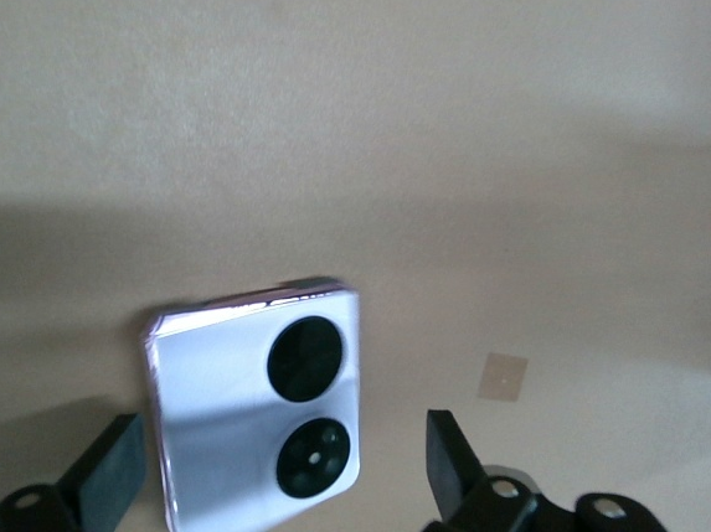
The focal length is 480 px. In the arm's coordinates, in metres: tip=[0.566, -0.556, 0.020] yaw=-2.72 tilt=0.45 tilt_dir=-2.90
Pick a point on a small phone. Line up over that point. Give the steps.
Small phone: pixel (254, 370)
Going straight down, the gripper lands at: (268, 396)
Gap right in the picture ≈ -0.005 m
Gap up in the picture ≈ 0.012 m
Picture right, in the arm's axes = (cos(yaw), sin(yaw)) = (cos(-2.72), sin(-2.72)) = (-0.912, -0.409)
Picture up, in the arm's axes = (-sin(yaw), cos(yaw)) = (0.409, -0.912)
Move = gap right * picture right + gap up * picture up = -0.005 * (-0.912, -0.409) + 0.012 * (0.409, -0.912) = (0.009, -0.009) m
Target = tip + move = (0.566, -0.556) + (0.009, -0.009) = (0.575, -0.565) m
Distance to move = sqrt(0.009^2 + (-0.009)^2) = 0.013 m
Lined up already (within 0.02 m)? 0.013 < 0.02, so yes
